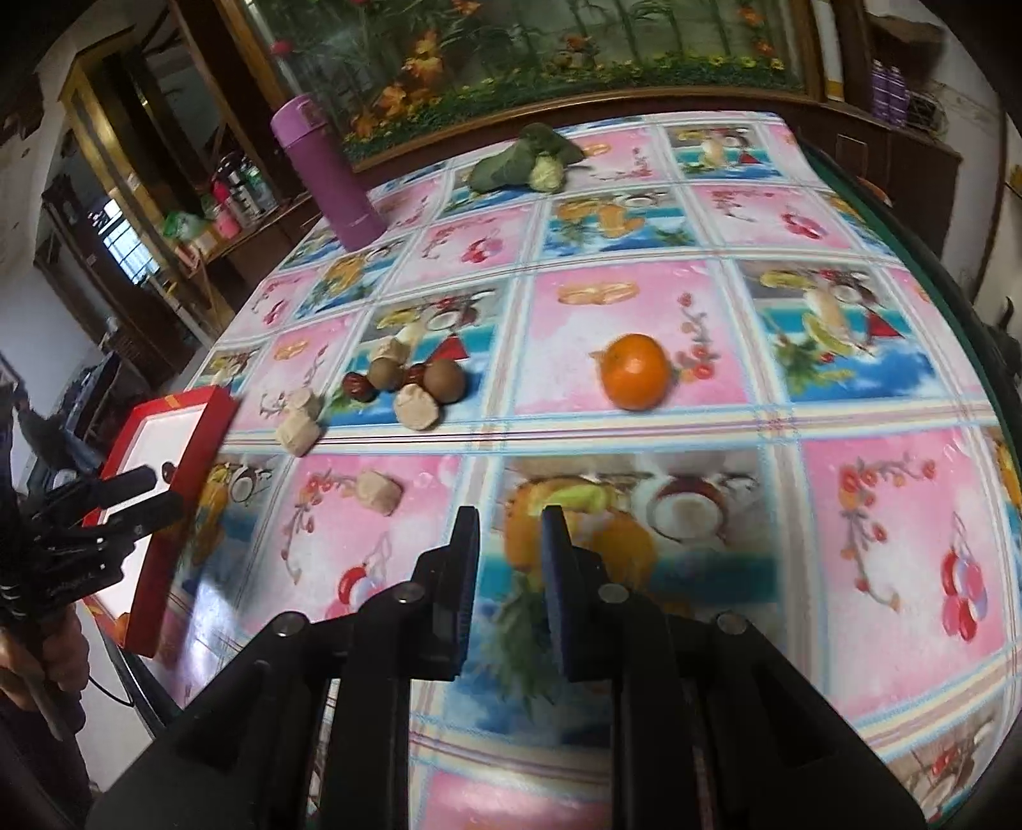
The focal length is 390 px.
A laser rangefinder at the camera fires one pulse that strikes both the purple bottle at (303, 131) and the orange at (637, 373). Does the reflection off the purple bottle at (303, 131) come back earlier?
Answer:
no
With the gripper at the image centre, which of its sides is less likely to bump the purple bottle at (303, 131), left or right?
Answer:
right
Is it false that the purple bottle at (303, 131) sits right of the photo's centre?
Answer:
yes
Counting sideways only, which of the orange at (637, 373) or the brown fruit at (445, 382) sits farther from the right side of the frame?
Answer:
the brown fruit
To avoid crossing, the arm entering from the image's right edge should take which object, the brown fruit at (445, 382) or the orange at (637, 373)?
Answer:
the orange
